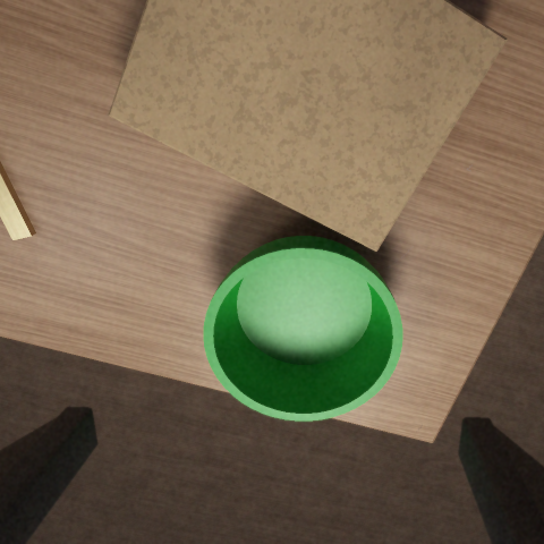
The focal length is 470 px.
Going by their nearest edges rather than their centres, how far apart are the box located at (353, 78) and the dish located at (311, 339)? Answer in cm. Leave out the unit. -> 0.5
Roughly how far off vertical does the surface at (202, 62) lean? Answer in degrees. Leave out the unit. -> 90
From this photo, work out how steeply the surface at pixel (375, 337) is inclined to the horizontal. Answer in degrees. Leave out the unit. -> 76
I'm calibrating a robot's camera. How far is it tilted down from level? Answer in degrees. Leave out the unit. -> 67
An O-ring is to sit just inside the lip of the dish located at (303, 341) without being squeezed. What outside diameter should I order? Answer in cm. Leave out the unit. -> 7.0
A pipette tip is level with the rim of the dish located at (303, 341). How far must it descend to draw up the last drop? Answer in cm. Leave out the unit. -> 2.8
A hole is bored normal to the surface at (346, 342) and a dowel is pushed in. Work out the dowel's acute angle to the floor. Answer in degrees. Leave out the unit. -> 89
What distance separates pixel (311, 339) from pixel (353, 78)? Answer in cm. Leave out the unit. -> 11.4
